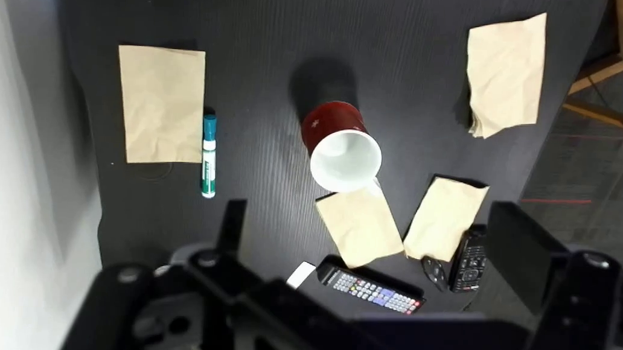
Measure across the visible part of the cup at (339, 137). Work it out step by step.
True size: about 12.8 cm
Opposite edges: (330, 101), (353, 190)
Size in the image = sqrt((353 - 330)^2 + (190 - 101)^2) = 92 px
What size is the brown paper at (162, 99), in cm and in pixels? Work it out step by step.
True size: about 16.4 cm
Opposite edges: (162, 47), (162, 162)
Size in the image = 162 - 47 = 115 px
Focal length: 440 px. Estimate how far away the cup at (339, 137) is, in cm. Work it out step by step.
Distance from the camera = focal length * true size / size in the image = 440 * 12.8 / 92 = 61.2 cm
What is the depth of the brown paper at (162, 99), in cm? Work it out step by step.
Distance from the camera = focal length * true size / size in the image = 440 * 16.4 / 115 = 62.7 cm
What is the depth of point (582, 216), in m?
1.99
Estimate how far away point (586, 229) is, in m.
2.04
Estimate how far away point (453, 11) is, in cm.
57.6
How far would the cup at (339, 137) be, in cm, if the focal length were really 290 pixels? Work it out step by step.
Distance from the camera = focal length * true size / size in the image = 290 * 12.8 / 92 = 40.3 cm
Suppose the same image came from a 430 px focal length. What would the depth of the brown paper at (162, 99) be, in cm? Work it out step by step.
Distance from the camera = focal length * true size / size in the image = 430 * 16.4 / 115 = 61.3 cm
